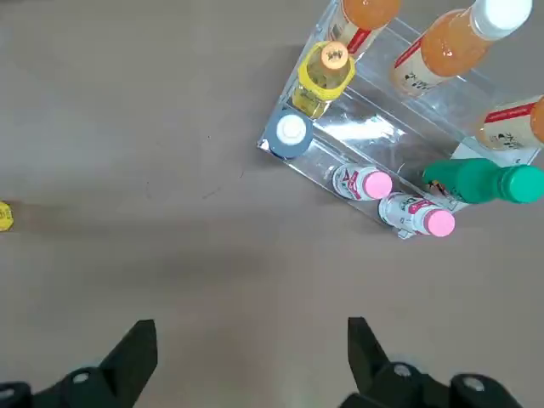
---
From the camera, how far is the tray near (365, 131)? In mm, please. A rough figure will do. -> 569 mm
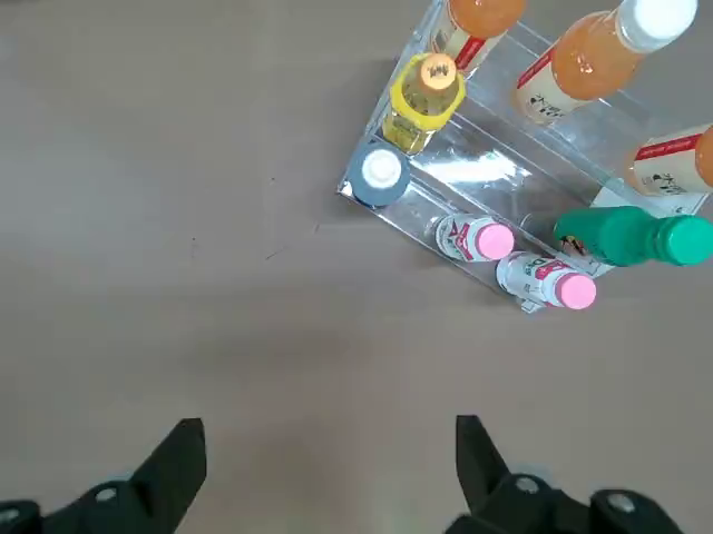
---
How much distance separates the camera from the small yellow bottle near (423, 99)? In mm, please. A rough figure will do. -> 365 mm
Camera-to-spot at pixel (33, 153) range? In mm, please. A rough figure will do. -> 647 mm
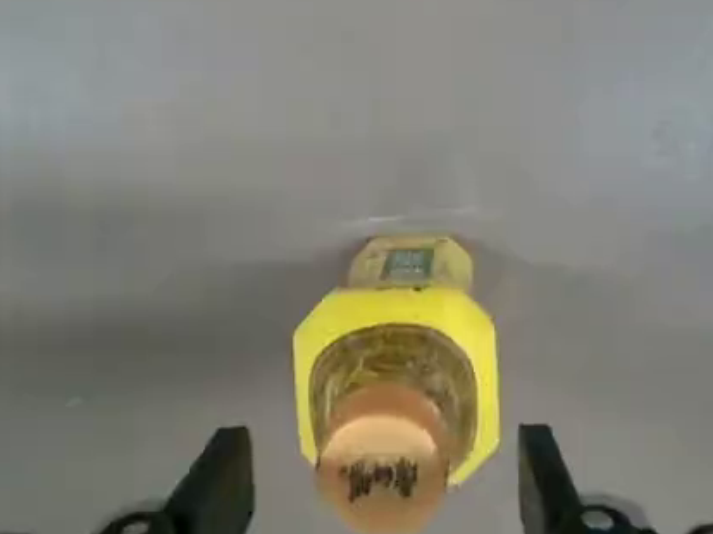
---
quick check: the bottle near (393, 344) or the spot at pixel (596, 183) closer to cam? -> the bottle near (393, 344)
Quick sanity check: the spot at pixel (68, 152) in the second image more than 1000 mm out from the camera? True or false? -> false
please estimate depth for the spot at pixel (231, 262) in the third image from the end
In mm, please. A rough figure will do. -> 682 mm
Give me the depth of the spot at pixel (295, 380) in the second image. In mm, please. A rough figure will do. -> 689 mm
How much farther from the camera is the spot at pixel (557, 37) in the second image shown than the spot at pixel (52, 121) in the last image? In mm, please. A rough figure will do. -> 257 mm
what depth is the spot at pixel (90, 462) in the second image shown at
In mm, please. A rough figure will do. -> 705 mm
